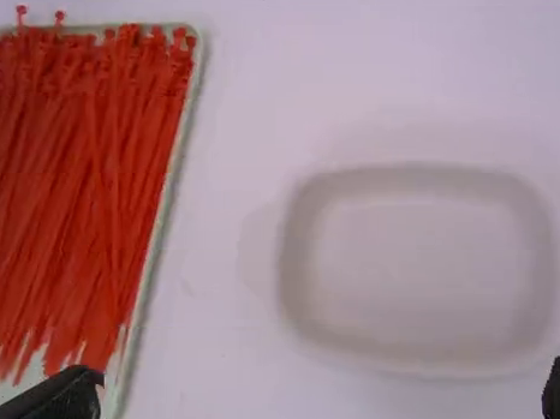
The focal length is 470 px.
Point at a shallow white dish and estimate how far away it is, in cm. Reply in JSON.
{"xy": [420, 268], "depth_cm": 34.4}
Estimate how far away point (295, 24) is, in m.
0.436
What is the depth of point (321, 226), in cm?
36.8
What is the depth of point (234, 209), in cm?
39.0
